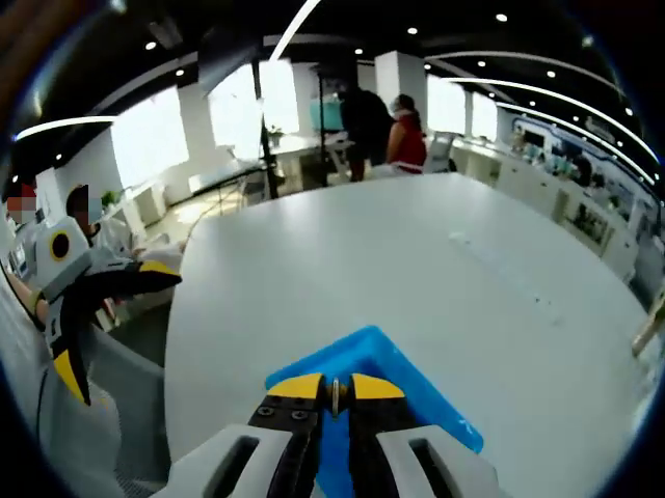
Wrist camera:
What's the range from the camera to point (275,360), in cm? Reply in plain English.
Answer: Relative to the camera, point (275,360) sits at a depth of 24.5 centimetres.
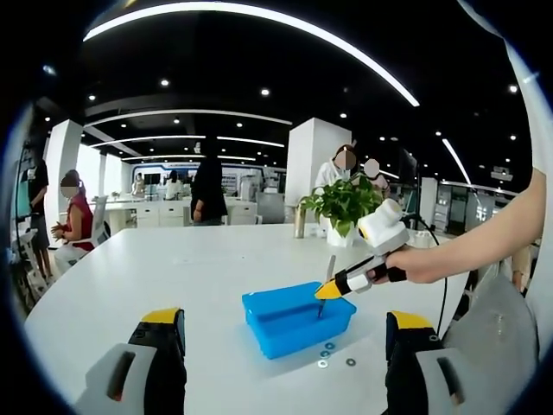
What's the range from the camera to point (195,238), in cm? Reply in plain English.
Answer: Relative to the camera, point (195,238) sits at a depth of 79.1 centimetres.
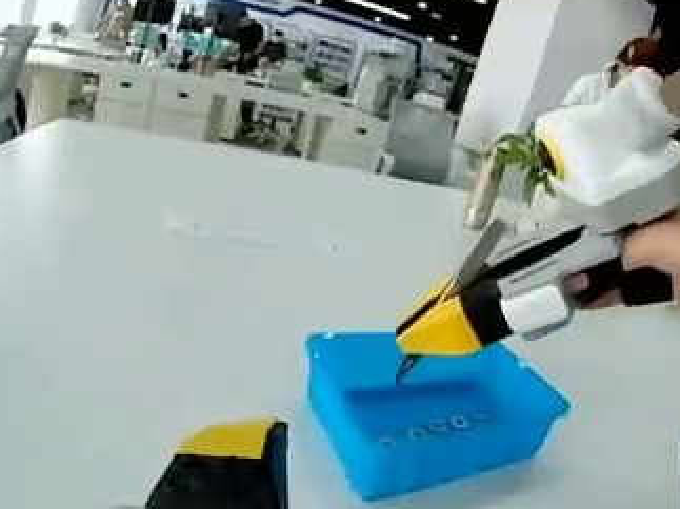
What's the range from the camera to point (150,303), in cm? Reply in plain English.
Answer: Relative to the camera, point (150,303) sits at a depth of 40.6 centimetres.
